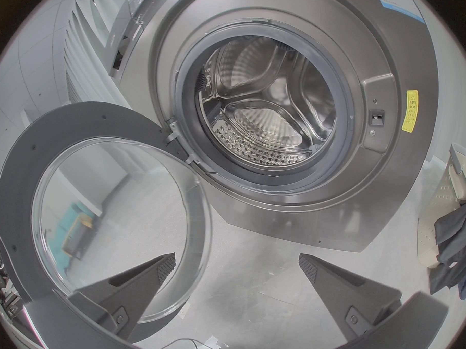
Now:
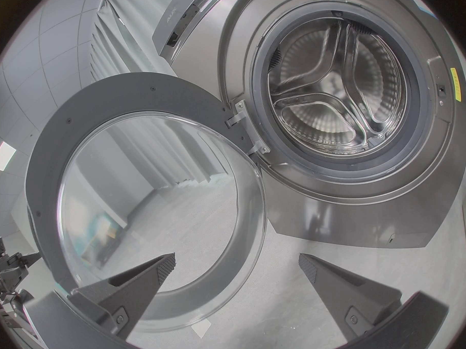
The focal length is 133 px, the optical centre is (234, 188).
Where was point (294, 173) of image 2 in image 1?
[224, 181]
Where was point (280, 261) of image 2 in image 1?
[228, 248]
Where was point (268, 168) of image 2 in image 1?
[204, 175]
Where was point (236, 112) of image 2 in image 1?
[171, 130]
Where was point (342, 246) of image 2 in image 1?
[281, 239]
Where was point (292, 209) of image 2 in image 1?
[231, 207]
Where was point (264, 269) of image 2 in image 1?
[215, 253]
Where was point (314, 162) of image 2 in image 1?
[238, 174]
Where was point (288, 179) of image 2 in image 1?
[221, 184]
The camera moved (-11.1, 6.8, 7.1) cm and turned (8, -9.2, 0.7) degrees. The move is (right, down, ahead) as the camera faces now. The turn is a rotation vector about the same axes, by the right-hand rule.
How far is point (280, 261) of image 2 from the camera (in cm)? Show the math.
Same point in image 1: (228, 248)
Lens distortion: too large to triangulate
Estimated depth: about 46.8 cm
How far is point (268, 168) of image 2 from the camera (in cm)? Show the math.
Same point in image 1: (204, 175)
Lens distortion: small
Corrected for the turn = (204, 175) rotated by (-8, 9.2, -0.7) degrees = (226, 194)
Disparity in x = 226 - 268 = -42 px
Pixels from centre = 226 - 234 = -8 px
Depth = (focal length * move right - pixels from centre * move ahead) / disparity = (133 * (-11.1) - (-8) * 7.1) / (-42) = (-1476.3 - (-56.8)) / (-42) = -1419.5 / (-42) = 33.8 cm
